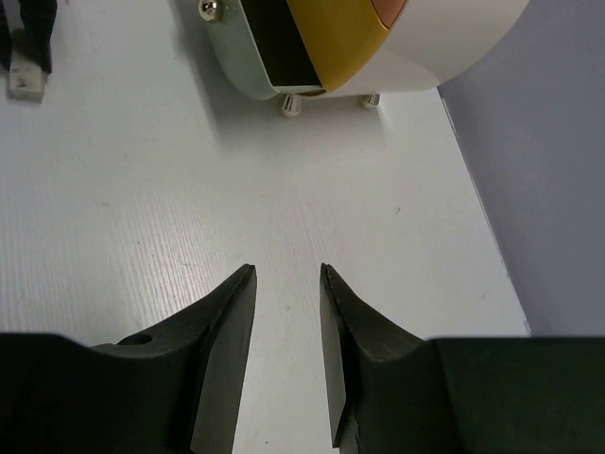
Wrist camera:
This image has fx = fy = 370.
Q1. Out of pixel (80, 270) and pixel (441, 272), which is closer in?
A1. Pixel (80, 270).

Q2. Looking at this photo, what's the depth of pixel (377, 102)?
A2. 49.0 cm.

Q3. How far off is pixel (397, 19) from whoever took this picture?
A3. 26.5 cm.

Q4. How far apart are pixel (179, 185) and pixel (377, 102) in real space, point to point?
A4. 29.0 cm.

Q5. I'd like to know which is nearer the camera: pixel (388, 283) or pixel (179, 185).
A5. Pixel (179, 185).

